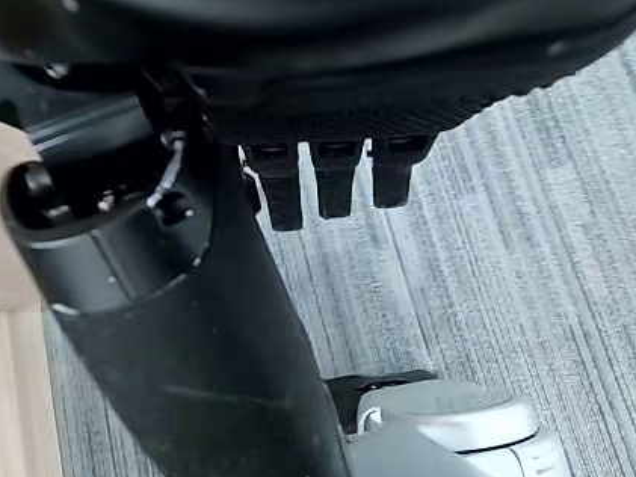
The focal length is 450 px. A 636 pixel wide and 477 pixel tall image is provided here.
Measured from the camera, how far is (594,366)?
1.756 feet

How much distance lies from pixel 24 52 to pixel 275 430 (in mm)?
72

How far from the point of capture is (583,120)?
583mm

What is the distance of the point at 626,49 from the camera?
589 mm

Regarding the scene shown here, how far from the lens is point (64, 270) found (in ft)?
0.20

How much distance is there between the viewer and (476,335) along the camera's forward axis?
1.833 feet

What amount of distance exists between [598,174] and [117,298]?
24.60 inches

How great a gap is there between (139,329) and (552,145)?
61.5 centimetres

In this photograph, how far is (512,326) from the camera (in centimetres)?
55.4

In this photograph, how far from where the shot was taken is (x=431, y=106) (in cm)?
6.3

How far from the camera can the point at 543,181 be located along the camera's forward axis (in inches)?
22.74

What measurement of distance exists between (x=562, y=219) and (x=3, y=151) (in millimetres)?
570

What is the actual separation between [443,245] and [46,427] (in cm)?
56.5

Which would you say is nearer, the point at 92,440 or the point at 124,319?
the point at 124,319

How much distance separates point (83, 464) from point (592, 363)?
65.7 centimetres

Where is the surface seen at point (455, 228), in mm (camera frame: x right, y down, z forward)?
(169, -11, 584)

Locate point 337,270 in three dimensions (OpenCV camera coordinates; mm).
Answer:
(24, 43, 597)

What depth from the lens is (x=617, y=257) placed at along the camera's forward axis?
55.1 centimetres

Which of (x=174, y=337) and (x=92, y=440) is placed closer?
(x=174, y=337)

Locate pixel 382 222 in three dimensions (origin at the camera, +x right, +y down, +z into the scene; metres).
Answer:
(0.083, -0.020, 0.599)

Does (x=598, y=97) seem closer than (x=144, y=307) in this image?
No
